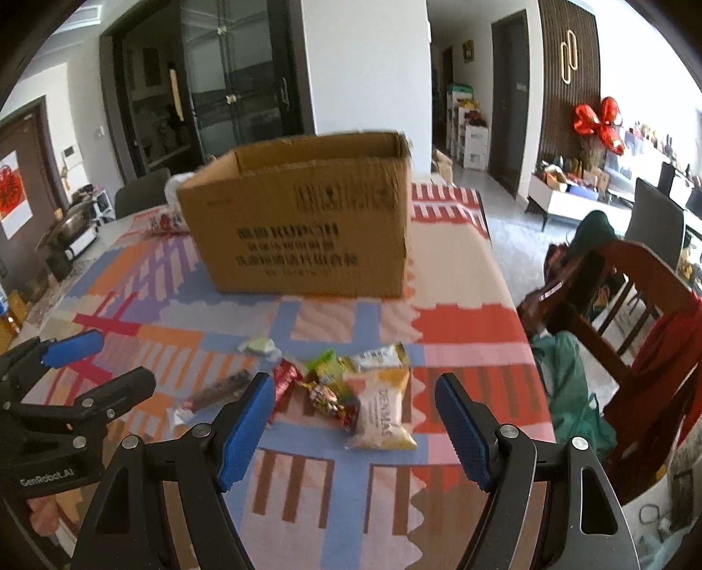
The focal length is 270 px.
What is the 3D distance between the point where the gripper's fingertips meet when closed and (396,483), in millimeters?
96

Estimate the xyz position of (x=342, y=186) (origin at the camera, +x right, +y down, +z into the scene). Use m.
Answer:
(-0.010, -0.091, 0.199)

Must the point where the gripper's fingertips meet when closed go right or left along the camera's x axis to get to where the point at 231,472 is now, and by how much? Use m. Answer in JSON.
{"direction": "left", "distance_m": 0.038}

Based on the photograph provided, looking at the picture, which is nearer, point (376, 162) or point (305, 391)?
point (376, 162)

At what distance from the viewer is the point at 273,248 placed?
9.97 inches

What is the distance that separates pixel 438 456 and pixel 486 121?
3.724 meters

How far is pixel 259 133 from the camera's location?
1.278m

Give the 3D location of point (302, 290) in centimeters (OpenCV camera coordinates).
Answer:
(-5.8, -1.2, 29.4)

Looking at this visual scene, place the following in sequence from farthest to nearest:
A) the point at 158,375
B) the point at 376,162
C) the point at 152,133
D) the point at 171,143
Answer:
the point at 171,143, the point at 152,133, the point at 158,375, the point at 376,162

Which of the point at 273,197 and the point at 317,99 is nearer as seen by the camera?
the point at 273,197

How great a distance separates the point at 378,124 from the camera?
113.5 cm

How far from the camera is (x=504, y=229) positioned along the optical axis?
1.805 meters

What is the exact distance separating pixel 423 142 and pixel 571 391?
1.306 metres

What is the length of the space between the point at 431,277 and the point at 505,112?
322.9cm

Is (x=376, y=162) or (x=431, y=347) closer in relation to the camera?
(x=376, y=162)

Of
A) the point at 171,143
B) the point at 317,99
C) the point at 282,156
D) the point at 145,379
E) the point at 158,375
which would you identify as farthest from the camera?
the point at 171,143

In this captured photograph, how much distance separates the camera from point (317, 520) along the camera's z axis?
0.137 meters

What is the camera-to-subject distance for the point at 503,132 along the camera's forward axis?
7.693 ft

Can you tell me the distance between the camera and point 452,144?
127.50 inches

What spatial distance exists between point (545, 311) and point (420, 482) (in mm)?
345

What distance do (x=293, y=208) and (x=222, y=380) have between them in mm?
161

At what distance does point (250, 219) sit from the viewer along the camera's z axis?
0.757 ft

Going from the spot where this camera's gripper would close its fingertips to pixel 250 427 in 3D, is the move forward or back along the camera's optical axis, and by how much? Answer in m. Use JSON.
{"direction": "back", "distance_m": 0.044}

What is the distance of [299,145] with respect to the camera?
30.2 cm

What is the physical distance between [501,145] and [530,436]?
11.140 ft

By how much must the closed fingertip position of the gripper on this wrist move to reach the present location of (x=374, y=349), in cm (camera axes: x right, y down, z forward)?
(1.6, 0.6, 11.2)

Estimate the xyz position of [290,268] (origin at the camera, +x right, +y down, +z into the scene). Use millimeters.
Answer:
(-66, -34, 271)
